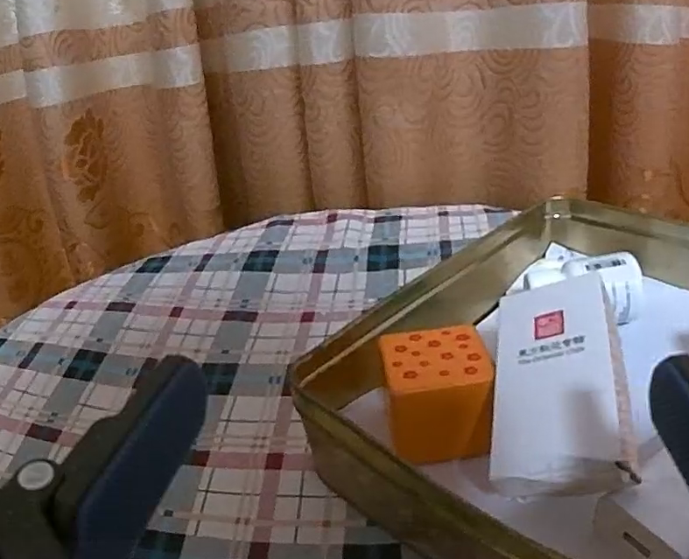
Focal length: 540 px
### In this photo, does pixel (668,202) lie less than 80 centimetres from the point the shot was taken from? (Y/N)
Y

### Estimate the extra distance from the camera to pixel (180,220) compared with pixel (184,556). Measure in cm.
31.8 centimetres

### Guess how far pixel (121,508) is from the lens. Measure in cm.
7.7 centimetres

### Based on this photo, what's the distance between pixel (621,108) and pixel (184,556), in cm?
44.8 centimetres

